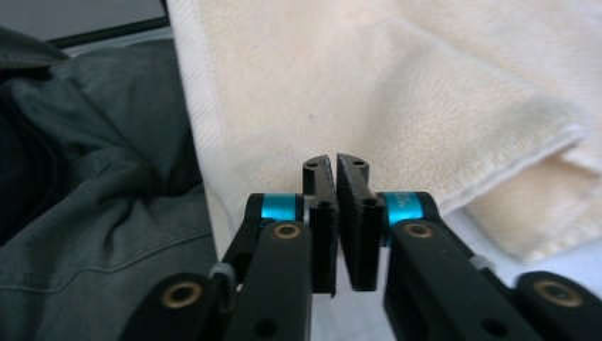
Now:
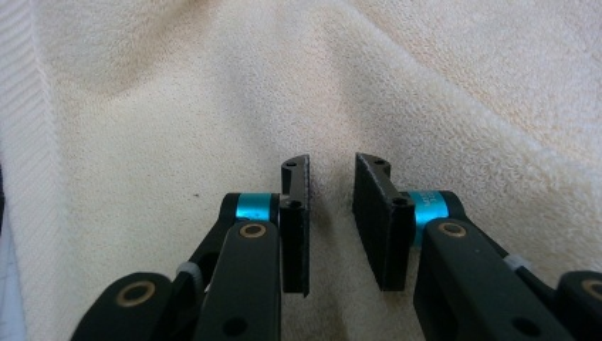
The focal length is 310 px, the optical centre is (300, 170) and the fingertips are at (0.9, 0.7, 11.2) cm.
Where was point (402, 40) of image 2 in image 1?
[447, 40]
